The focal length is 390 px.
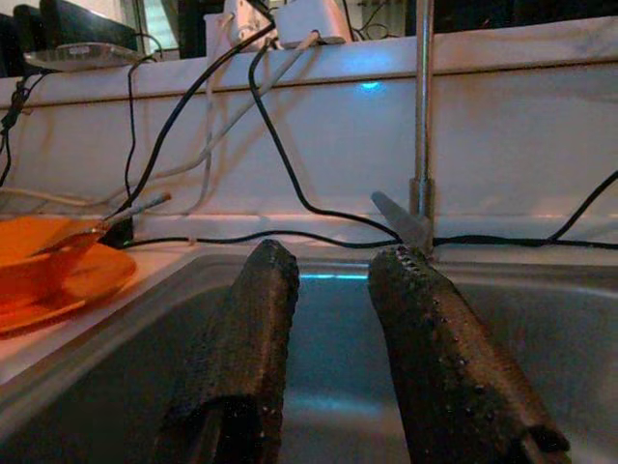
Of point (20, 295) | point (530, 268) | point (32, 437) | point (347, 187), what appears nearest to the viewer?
point (32, 437)

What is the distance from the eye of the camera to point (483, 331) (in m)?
0.066

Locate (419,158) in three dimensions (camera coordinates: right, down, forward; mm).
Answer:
(114, -71, 399)

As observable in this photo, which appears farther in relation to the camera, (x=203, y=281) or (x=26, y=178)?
(x=26, y=178)

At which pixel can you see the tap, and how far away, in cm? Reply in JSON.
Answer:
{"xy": [422, 116], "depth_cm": 38.7}

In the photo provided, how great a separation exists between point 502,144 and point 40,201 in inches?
25.09

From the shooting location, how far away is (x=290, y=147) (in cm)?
45.8

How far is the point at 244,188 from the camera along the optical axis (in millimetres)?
494

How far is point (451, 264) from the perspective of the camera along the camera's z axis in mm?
398

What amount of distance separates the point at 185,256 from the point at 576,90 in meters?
0.468

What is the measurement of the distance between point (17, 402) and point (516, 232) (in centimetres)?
47.1

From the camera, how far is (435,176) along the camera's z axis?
0.443 meters

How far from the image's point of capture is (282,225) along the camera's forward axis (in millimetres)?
493

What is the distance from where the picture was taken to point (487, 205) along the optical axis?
442 mm

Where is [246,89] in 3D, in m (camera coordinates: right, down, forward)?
(-0.075, -0.164, 0.458)

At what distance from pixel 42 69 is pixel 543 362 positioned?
26.72 inches

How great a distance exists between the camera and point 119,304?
358 millimetres
